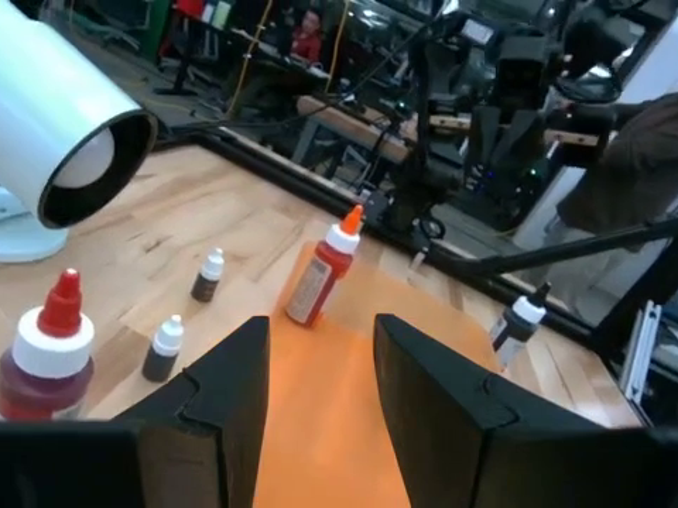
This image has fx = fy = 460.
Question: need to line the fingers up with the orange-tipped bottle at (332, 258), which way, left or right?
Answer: right

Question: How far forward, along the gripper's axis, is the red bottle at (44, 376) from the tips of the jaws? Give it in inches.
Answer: 1.9 inches in the pointing direction.

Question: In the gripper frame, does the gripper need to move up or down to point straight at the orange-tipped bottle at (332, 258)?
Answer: You'd move down.

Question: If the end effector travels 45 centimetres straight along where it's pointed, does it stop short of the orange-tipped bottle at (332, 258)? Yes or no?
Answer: no

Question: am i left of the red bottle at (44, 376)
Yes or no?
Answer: no

